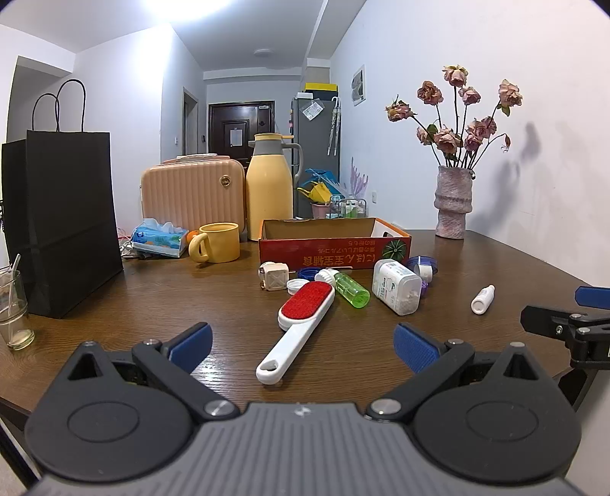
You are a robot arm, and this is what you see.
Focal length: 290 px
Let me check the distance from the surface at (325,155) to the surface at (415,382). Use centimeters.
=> 342.6cm.
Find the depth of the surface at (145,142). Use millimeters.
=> 2506mm.
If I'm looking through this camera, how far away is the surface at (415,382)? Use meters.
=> 0.070m.
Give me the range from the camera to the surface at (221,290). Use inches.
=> 19.8in.
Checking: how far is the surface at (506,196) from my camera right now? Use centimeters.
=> 81.2cm.
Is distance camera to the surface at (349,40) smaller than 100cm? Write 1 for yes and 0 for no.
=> 0
